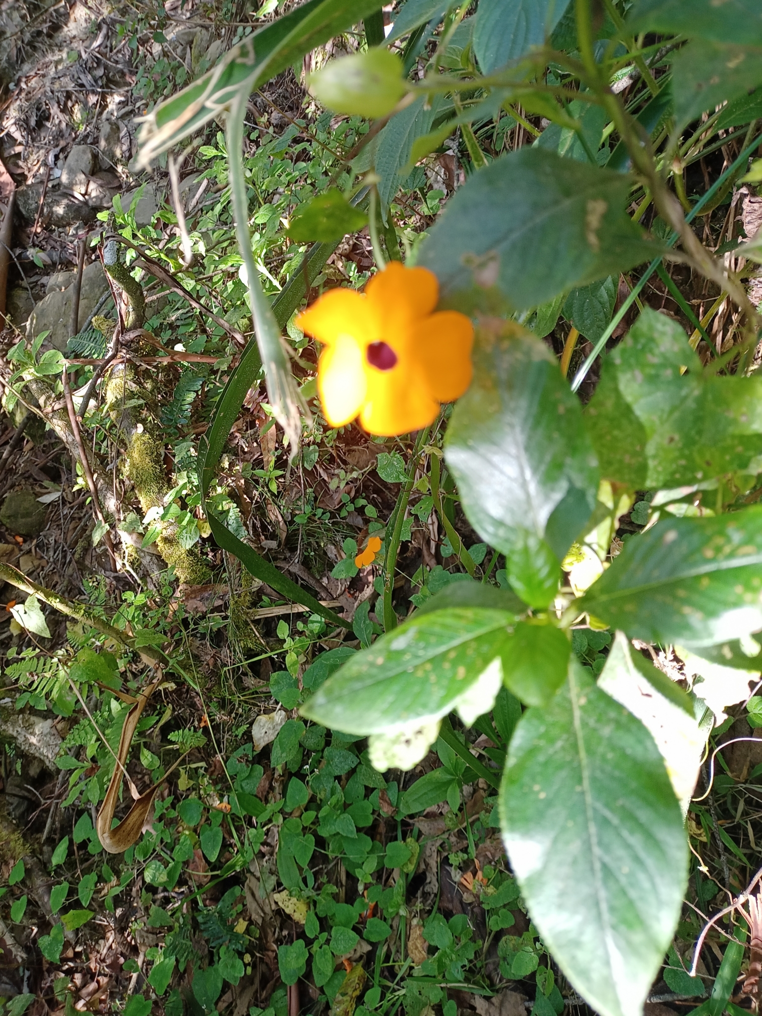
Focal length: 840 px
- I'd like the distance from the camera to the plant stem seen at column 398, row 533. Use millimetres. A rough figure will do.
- 388 millimeters
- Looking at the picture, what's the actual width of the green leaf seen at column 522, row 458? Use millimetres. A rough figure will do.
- 36 millimeters
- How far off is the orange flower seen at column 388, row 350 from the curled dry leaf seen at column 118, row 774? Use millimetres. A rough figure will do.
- 497 millimeters
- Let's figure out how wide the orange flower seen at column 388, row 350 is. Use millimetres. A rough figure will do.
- 43 millimeters
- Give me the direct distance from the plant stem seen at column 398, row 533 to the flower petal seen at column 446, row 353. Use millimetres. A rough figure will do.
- 192 millimeters
